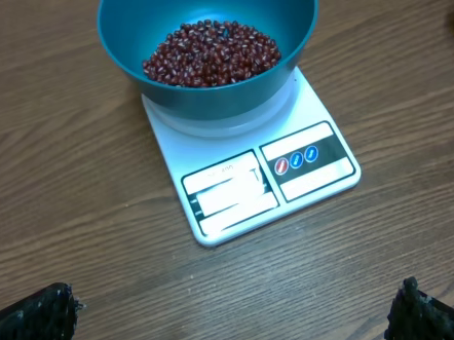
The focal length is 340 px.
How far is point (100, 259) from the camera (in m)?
0.28
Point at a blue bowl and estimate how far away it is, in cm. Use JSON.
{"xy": [136, 21], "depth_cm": 28.8}
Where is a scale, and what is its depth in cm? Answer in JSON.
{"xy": [261, 162], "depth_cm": 28.8}
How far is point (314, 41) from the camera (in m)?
0.37
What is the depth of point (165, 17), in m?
0.32
